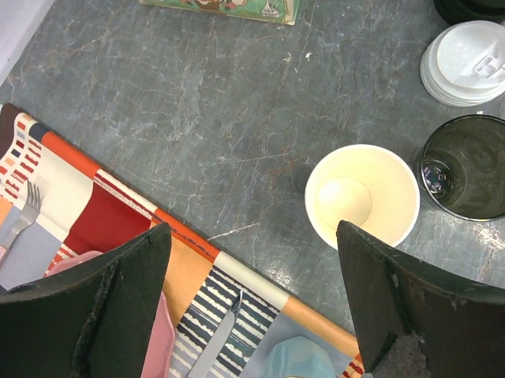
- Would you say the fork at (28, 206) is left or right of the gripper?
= left
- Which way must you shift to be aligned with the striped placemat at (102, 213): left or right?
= left
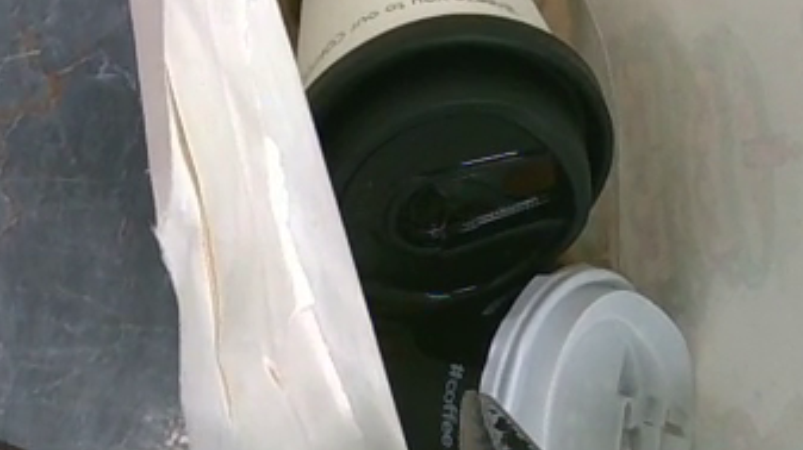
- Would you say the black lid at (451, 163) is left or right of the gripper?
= right
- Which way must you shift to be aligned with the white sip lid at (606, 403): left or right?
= right
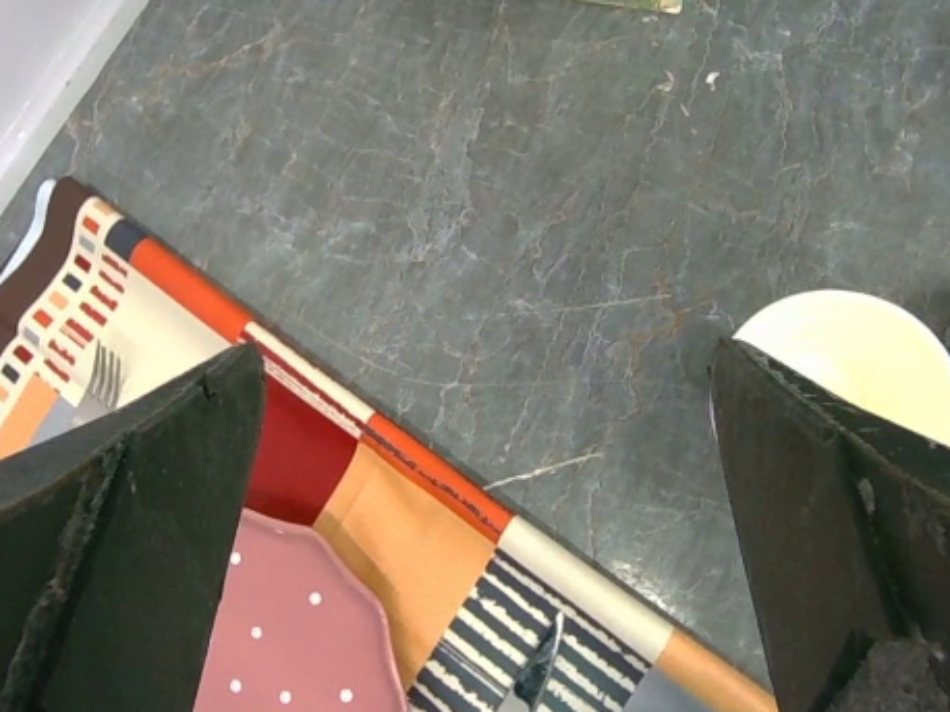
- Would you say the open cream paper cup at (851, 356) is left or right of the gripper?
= right
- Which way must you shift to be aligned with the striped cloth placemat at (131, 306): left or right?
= left
